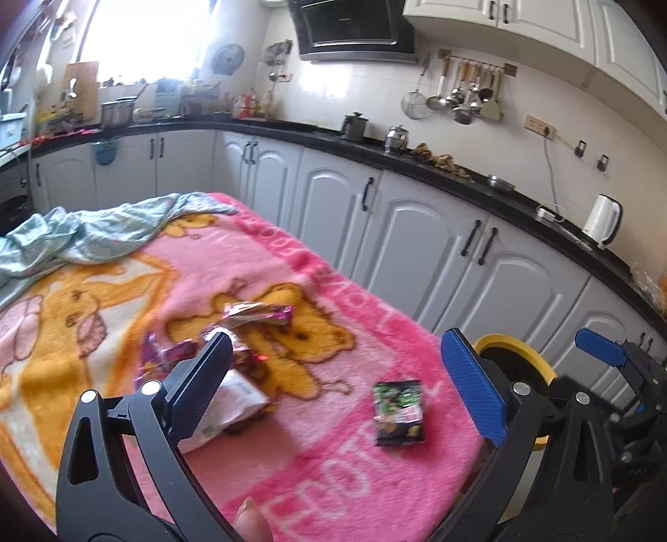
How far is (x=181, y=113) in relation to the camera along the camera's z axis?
148.8cm

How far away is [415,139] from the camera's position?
4.054 feet

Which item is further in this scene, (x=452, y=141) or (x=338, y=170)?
(x=452, y=141)

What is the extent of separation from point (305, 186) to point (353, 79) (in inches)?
35.73

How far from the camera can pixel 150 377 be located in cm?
18.3

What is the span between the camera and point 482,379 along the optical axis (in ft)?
0.24

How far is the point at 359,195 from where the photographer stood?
3.071ft

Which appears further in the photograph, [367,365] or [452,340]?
[367,365]

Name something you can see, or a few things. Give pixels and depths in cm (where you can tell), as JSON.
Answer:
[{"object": "yellow-rimmed bin", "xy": [521, 359], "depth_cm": 43.5}, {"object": "white kettle", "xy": [603, 219]}, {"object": "dark green packet", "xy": [398, 413], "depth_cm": 22.0}, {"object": "white wrapper", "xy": [234, 400], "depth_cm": 18.2}, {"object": "crumpled pale green cloth", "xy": [84, 234]}, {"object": "pink blanket", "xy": [300, 267], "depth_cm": 43.1}]

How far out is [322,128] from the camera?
1.52 metres

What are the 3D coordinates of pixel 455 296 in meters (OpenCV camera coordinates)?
(0.415, 0.105, 0.803)

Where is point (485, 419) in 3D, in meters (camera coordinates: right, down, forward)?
(0.051, 0.052, 0.064)

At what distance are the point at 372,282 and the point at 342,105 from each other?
1.19 m

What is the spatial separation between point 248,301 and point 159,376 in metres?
0.17

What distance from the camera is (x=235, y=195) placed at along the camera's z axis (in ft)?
4.79

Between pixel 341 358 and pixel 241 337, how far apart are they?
0.394ft

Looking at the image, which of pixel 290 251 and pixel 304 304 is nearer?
pixel 304 304

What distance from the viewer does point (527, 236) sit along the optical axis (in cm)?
59.5
